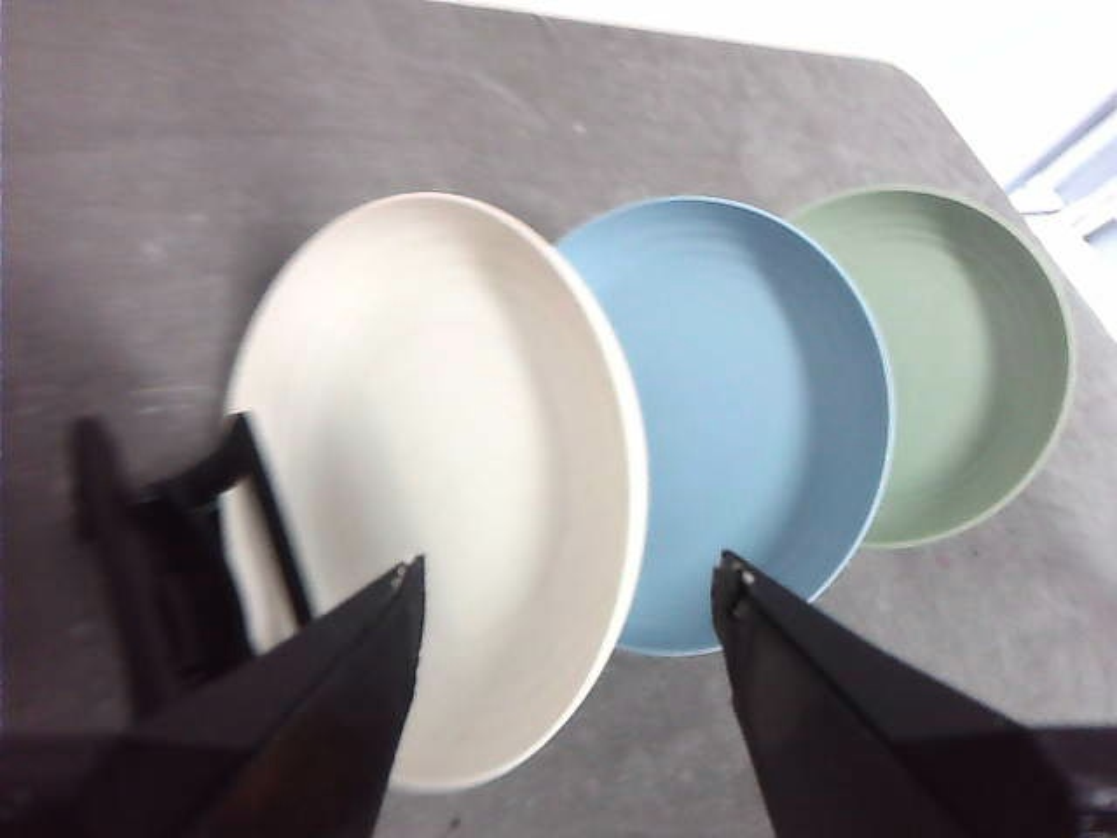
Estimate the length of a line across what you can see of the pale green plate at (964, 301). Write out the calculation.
Physical size ≈ 17.7 cm
Edges: (912, 189), (986, 515)
Size in pixels = √((986 - 912)² + (515 - 189)²) = 334 px
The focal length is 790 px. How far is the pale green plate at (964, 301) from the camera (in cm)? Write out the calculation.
Depth = focal length · physical size / size in pixels = 790 · 17.7 / 334 = 41.9 cm
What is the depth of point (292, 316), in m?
0.332
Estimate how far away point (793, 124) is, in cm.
77.6
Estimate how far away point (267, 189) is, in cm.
46.0
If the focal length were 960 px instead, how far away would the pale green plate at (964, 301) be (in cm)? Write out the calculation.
Depth = focal length · physical size / size in pixels = 960 · 17.7 / 334 = 50.9 cm
